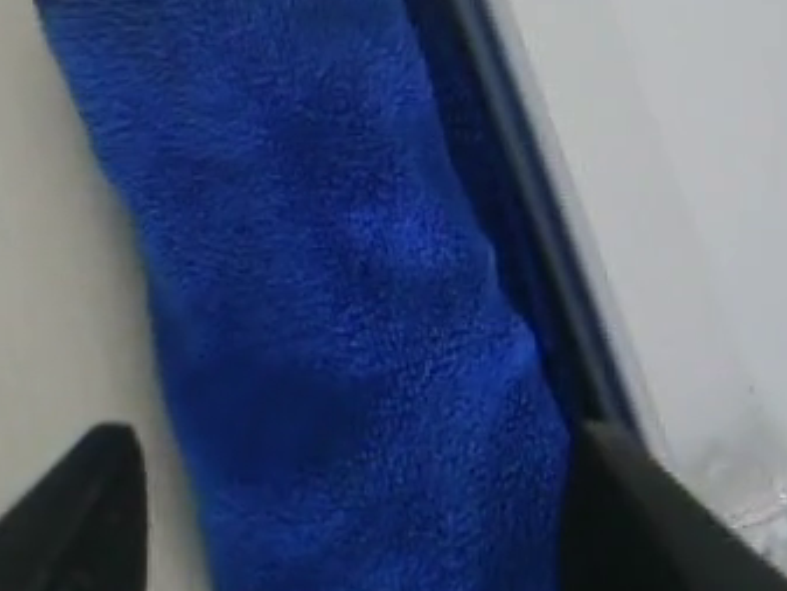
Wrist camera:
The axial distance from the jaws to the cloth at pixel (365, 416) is 0.062 m.
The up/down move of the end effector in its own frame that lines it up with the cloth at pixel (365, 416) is 0.027 m down.
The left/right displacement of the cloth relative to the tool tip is 0.001 m to the right.
